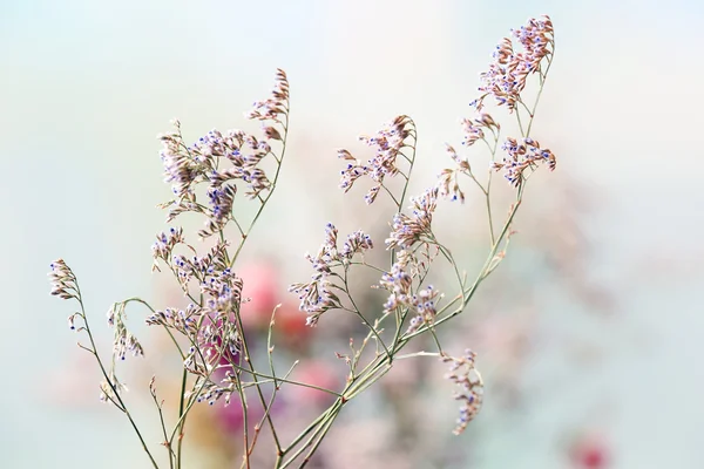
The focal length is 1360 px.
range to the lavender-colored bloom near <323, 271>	488 millimeters
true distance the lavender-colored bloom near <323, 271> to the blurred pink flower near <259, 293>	225 millimeters
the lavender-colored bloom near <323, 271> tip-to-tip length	38 millimeters
